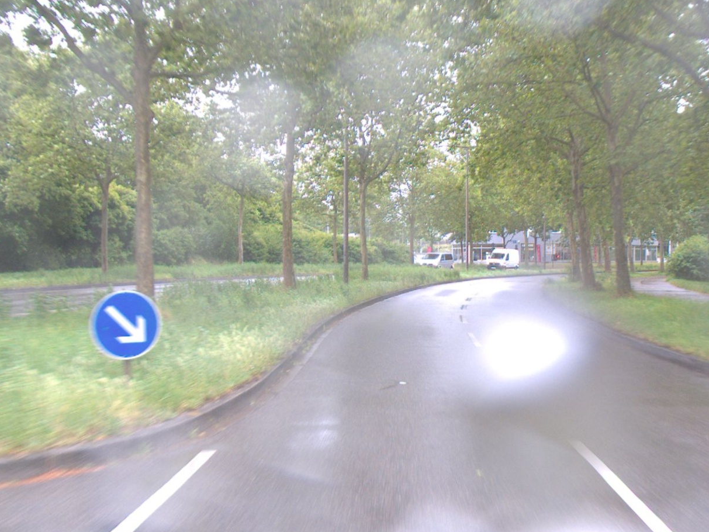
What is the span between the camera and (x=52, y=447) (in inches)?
335

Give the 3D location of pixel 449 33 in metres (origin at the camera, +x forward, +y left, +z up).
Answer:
(17.13, -1.75, 4.06)

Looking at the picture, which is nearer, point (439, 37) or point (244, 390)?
point (244, 390)

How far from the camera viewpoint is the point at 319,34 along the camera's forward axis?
64.8 feet

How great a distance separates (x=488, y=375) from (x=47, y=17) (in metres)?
11.7

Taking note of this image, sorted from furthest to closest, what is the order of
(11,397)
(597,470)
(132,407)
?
(132,407) → (11,397) → (597,470)

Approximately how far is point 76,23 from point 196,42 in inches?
128

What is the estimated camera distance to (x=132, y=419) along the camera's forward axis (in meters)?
8.34

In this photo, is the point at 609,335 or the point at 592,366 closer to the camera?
the point at 592,366

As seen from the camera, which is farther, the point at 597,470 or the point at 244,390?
the point at 244,390

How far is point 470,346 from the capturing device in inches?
649

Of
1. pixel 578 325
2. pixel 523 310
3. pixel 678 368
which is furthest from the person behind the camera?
pixel 523 310

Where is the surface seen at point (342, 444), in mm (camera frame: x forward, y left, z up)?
(7885, 97, -1410)

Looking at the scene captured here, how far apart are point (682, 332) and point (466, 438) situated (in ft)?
32.6

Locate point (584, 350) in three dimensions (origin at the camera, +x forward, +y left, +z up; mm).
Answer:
(16354, -4049, -1421)

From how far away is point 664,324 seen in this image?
1748 cm

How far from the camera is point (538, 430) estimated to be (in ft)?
28.0

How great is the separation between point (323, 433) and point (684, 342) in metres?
9.12

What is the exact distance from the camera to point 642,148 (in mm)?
32304

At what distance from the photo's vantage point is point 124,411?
27.6ft

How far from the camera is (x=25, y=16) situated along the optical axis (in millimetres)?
19880

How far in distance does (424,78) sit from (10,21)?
1371 centimetres

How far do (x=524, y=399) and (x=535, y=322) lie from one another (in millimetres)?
12415
